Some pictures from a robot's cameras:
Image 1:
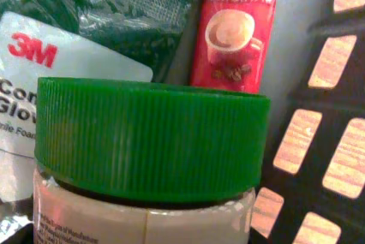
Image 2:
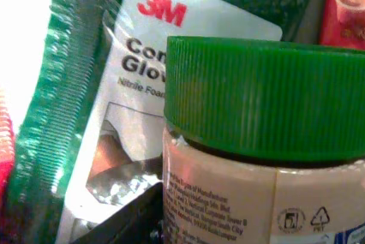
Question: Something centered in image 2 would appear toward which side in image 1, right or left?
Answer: Left.

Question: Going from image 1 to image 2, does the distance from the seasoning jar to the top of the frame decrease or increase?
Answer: Decrease.

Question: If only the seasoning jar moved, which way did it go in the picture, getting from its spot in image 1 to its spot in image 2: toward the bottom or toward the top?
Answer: Toward the top.

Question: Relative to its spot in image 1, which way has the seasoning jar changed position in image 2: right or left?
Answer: Right.

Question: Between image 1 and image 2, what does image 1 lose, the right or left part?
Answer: Left.

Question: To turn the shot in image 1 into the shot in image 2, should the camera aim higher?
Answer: No.

